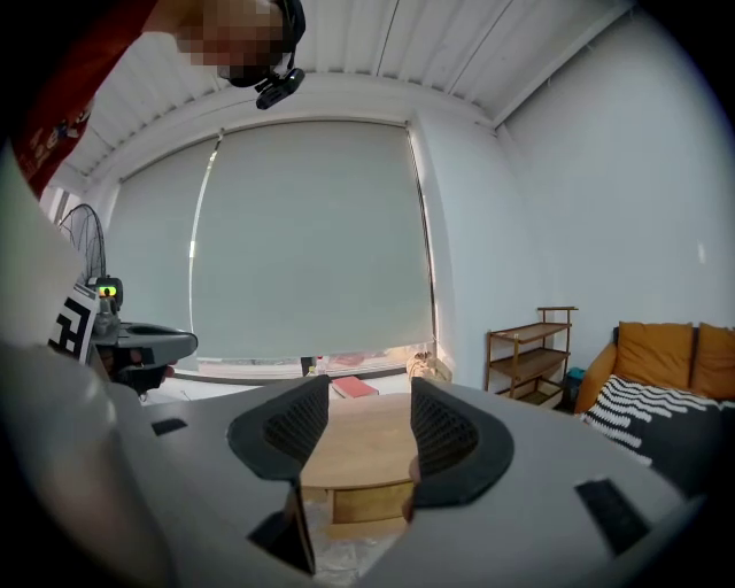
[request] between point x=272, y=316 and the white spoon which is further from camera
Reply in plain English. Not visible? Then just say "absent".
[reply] absent
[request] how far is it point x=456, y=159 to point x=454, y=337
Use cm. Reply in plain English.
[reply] About 136.4 cm.
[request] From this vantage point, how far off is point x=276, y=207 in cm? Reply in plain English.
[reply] Close to 102.7 cm.
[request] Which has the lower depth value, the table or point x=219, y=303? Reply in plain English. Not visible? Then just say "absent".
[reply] Looks like the table.
